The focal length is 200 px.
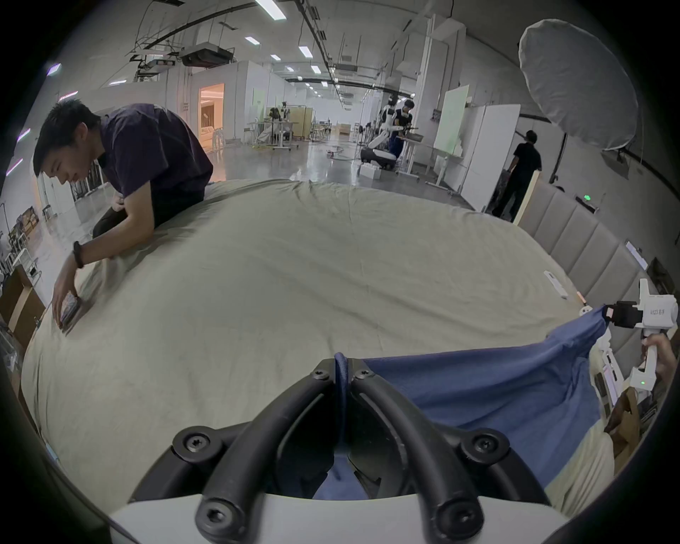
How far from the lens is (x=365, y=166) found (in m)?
2.82

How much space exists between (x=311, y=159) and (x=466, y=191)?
299.6 centimetres

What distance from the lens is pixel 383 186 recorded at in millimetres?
2607

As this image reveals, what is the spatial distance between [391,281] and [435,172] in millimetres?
5183

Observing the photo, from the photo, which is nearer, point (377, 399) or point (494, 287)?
point (377, 399)

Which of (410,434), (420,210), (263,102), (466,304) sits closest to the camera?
(410,434)

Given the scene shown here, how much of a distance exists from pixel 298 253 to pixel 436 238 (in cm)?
40.9

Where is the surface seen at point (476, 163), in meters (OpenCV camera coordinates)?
(2.158, -1.744, 2.419)

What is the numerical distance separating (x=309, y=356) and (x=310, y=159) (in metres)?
4.24

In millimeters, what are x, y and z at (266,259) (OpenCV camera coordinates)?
(-146, -28, 386)

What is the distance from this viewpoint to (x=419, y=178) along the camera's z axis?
11.315 feet

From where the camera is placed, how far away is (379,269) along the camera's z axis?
0.41m

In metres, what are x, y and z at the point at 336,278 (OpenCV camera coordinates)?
(-0.006, 0.011, 0.368)

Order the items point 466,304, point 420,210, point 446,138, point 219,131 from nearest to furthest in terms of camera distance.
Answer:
point 466,304 → point 420,210 → point 446,138 → point 219,131

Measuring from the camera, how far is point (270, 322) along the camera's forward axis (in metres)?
0.28

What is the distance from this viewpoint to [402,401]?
0.216 ft

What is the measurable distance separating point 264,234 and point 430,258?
407mm

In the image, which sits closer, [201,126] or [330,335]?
[330,335]

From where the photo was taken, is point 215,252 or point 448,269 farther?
point 448,269

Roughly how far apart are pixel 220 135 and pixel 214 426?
6.57 meters

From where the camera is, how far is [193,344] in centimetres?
22.5

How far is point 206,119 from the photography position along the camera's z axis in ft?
14.21

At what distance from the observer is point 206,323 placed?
0.26m
